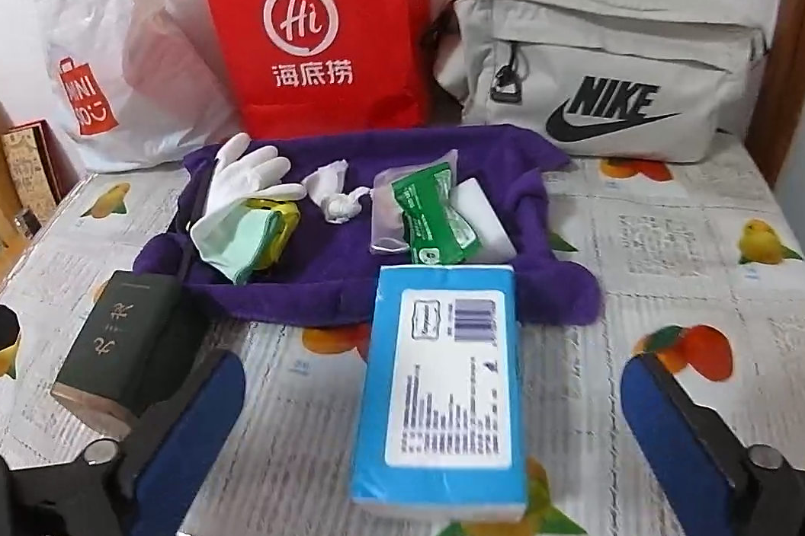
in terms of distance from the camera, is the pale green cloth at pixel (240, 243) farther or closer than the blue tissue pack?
Farther
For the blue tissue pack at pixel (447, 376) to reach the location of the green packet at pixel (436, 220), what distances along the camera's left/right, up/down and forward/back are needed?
Left 6 millimetres; up 87 millimetres; forward 115 millimetres
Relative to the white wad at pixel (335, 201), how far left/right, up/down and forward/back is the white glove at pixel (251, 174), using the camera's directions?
Left 75 millimetres; up 24 millimetres; back 21 millimetres
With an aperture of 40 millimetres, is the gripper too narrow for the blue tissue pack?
Yes
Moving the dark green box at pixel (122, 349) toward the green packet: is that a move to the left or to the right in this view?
Right
